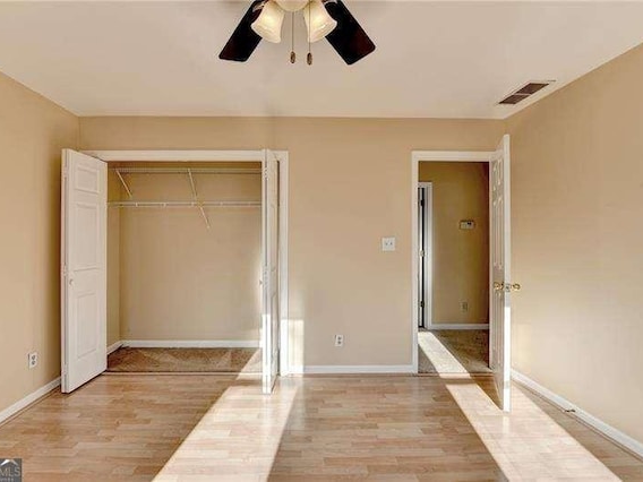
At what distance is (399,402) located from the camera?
3.21m

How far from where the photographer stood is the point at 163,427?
2.76m

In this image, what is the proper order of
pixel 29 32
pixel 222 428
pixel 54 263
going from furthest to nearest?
pixel 54 263 > pixel 222 428 > pixel 29 32

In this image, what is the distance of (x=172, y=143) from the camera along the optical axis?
12.5 feet

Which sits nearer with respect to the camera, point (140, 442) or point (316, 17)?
point (316, 17)

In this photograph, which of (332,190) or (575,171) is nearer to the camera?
(575,171)

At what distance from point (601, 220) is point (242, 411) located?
9.15 feet

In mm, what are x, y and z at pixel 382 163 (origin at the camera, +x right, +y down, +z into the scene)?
(562, -722, 3875)

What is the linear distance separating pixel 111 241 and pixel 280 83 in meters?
2.76

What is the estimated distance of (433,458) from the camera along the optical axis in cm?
239

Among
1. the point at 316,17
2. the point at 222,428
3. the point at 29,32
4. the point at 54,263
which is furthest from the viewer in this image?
the point at 54,263

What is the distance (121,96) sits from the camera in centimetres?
328

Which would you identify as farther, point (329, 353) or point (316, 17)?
point (329, 353)

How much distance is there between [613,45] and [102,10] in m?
2.85

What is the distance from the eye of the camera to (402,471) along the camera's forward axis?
226 cm

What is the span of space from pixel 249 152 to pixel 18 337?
90.9 inches

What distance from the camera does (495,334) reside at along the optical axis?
3.55 meters

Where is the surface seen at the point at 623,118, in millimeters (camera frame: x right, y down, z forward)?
(1856, -756, 2591)

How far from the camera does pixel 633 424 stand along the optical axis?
2505 mm

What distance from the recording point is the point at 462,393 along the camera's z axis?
11.1 feet

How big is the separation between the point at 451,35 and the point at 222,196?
312cm

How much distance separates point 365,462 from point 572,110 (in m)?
2.79

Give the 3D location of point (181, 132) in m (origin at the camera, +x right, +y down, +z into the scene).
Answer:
(-1.30, -1.00, 3.82)
